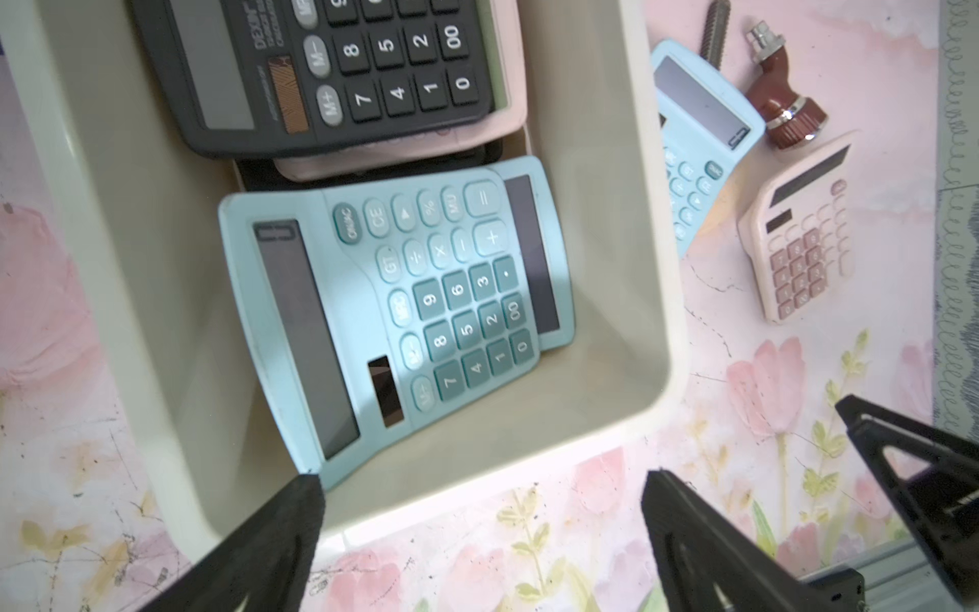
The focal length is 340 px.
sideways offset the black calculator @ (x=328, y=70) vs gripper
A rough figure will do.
Something like 7 centimetres left.
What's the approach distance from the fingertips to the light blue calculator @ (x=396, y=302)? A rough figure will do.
Around 9 centimetres forward.
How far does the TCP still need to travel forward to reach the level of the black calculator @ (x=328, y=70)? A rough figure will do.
Still 13 centimetres.
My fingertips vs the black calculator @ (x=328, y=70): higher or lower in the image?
In the image, the fingertips appear lower than the black calculator @ (x=328, y=70).
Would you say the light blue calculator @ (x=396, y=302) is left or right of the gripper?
Pretty sure it's left.
